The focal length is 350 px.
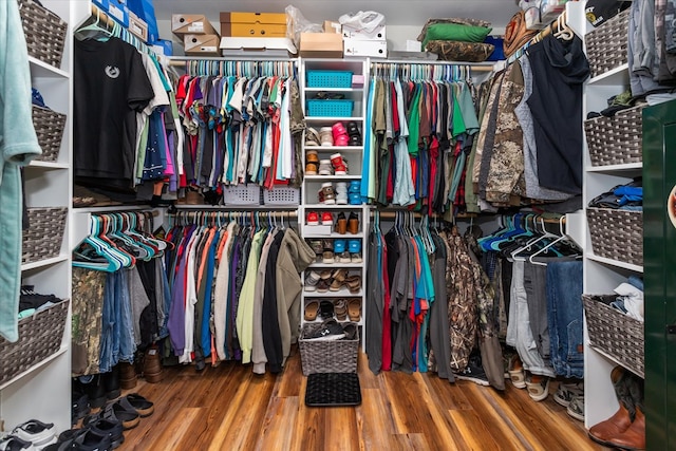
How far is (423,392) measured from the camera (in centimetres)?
205

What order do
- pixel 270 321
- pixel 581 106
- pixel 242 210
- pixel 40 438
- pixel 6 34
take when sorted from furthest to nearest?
pixel 242 210 > pixel 270 321 > pixel 581 106 > pixel 40 438 > pixel 6 34

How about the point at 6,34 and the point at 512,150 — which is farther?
the point at 512,150

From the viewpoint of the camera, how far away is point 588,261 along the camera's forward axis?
1704 mm

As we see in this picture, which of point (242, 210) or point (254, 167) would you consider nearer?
point (254, 167)

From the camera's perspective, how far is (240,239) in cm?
228

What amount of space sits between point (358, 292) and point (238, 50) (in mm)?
1879

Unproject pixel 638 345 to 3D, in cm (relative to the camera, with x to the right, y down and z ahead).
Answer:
(117, 47, 137)

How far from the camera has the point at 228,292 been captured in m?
2.17

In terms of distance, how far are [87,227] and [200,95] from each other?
3.42 ft

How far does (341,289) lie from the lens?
2.50 meters

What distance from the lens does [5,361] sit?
1273 millimetres

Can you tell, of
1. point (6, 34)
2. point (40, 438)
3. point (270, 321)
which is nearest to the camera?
point (6, 34)

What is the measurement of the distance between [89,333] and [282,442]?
41.3 inches

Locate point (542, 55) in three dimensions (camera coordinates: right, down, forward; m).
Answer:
(1.02, -0.85, 1.75)

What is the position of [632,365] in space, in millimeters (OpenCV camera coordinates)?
(1182, 564, 1405)

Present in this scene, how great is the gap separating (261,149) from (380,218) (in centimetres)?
100

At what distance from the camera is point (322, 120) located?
99.8 inches

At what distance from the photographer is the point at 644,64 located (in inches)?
51.2

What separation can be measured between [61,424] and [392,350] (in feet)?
5.82

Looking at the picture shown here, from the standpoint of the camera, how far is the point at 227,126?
2256 millimetres

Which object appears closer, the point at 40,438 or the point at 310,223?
the point at 40,438

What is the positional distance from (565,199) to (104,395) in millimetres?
2655
